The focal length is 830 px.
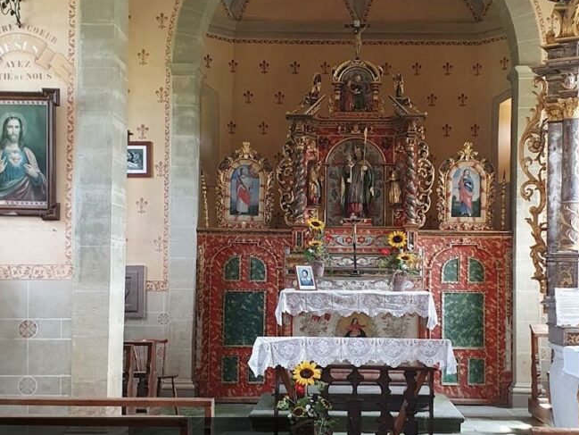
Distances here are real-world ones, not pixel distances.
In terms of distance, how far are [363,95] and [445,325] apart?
147 inches

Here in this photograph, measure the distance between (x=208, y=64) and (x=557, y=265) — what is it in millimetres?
8244

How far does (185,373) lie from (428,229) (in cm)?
492

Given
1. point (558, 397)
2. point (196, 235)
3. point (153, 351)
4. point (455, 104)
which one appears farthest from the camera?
point (455, 104)

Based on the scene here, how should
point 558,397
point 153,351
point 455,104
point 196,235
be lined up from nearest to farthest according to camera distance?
point 558,397
point 153,351
point 196,235
point 455,104

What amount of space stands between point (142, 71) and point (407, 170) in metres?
4.14

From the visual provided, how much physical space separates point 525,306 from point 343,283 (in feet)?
8.60

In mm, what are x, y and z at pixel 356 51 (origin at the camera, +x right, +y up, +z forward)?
(1044, 2583, 12942)

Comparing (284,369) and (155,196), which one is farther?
(155,196)

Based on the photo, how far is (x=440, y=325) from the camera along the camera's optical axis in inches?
482

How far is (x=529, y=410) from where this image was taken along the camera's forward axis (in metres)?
11.2

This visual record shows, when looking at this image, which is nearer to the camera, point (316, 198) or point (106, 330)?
point (106, 330)

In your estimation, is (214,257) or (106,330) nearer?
(106,330)

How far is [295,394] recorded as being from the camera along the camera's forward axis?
9022 millimetres

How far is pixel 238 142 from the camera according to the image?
1544cm

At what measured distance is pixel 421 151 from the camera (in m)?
12.5

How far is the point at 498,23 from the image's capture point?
47.7 ft

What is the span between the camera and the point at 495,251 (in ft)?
40.0

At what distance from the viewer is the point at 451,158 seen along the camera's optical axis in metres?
12.4

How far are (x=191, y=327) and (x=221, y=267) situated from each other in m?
1.04

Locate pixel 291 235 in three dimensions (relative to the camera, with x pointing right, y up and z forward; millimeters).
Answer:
(29, -268, 12458)

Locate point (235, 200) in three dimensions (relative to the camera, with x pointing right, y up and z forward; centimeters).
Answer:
(-82, 26, 1273)

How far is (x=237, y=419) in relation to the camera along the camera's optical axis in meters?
10.6
